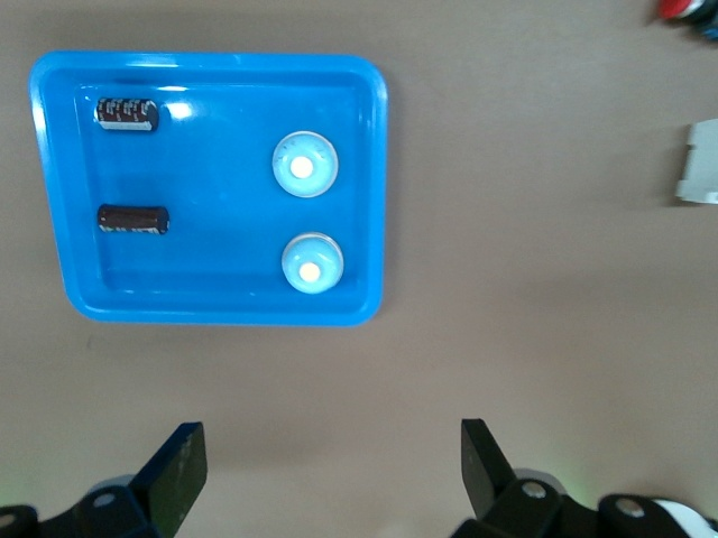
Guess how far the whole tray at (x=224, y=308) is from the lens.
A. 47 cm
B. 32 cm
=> A
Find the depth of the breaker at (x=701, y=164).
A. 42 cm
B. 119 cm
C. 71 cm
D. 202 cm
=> A
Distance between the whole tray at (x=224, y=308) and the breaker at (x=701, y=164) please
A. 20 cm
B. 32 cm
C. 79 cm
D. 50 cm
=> D
